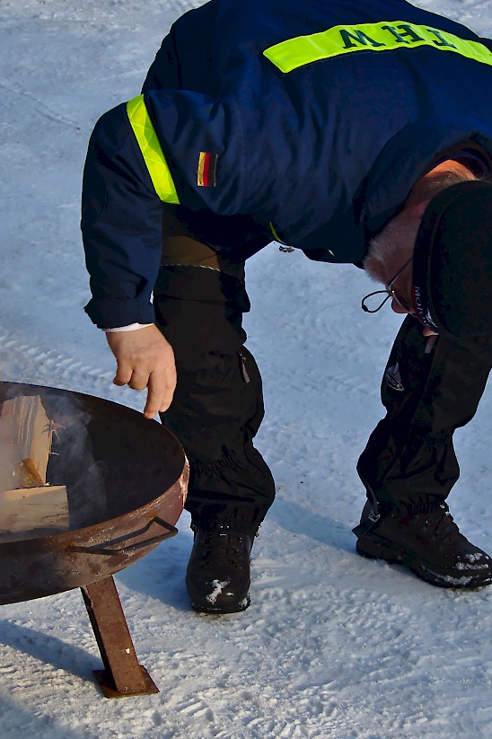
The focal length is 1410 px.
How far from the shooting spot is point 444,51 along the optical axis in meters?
2.65

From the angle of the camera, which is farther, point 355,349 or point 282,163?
point 355,349

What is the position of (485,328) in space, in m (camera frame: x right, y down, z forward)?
(0.38, -0.07, 2.27)

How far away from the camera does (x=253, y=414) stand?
9.91 feet

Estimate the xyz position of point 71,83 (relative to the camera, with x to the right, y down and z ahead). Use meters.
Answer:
(-0.69, -1.12, 5.52)

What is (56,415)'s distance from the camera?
8.81ft

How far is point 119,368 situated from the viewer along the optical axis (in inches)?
102

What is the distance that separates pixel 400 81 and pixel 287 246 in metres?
0.42

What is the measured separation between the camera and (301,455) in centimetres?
363

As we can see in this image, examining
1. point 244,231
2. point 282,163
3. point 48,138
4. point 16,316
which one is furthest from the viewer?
point 48,138

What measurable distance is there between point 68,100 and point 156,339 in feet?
9.87

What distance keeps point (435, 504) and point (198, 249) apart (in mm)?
816

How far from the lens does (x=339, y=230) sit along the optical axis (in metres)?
2.55

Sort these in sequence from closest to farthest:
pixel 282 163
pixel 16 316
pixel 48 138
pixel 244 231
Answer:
pixel 282 163
pixel 244 231
pixel 16 316
pixel 48 138

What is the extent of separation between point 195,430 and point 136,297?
50 cm

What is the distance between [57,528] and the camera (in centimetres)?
232

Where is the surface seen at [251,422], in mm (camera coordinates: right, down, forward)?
(12, 114, 3024)

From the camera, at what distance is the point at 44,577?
2.17 meters

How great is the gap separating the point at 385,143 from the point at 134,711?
1.16 m

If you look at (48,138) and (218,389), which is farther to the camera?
(48,138)

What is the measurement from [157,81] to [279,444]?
1112mm

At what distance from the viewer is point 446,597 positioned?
10.3 ft

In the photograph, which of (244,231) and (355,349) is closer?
(244,231)
